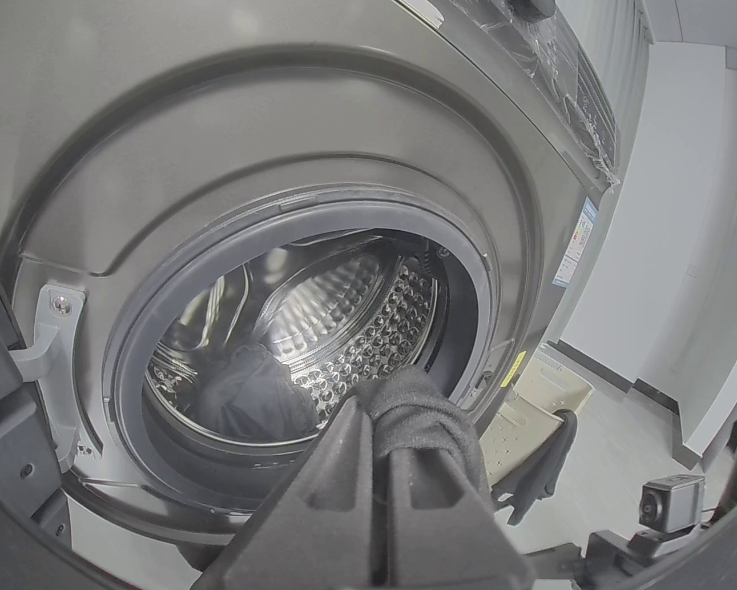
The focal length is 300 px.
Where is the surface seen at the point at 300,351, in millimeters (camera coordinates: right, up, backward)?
(-123, -104, -538)

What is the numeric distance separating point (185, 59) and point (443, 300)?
30.2cm

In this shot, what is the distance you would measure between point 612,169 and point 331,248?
41.6 cm

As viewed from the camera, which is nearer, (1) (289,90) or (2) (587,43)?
(1) (289,90)

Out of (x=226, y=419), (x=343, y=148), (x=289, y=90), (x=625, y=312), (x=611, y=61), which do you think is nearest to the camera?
(x=289, y=90)

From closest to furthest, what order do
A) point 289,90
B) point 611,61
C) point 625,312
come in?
point 289,90 < point 611,61 < point 625,312

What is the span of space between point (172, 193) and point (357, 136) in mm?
93

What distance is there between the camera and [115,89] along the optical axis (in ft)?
0.239

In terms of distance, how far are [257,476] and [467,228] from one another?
0.317 m

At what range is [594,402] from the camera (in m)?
1.503

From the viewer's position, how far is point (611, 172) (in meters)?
0.265

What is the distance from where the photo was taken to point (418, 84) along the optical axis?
13.2 centimetres

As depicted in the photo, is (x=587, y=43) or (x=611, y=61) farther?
(x=611, y=61)

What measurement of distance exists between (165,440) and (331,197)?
0.235 metres

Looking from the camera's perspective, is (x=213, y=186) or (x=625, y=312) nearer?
(x=213, y=186)

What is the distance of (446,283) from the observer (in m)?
0.295

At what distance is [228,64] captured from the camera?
89 millimetres

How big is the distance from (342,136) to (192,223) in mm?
83

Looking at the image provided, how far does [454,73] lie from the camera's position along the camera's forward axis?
0.131 metres

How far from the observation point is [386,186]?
16.0cm

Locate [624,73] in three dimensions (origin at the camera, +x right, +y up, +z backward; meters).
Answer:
(1.719, 1.369, -1.204)

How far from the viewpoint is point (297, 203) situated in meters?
0.133

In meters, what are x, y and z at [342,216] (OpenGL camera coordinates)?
(-0.013, 0.040, -0.149)
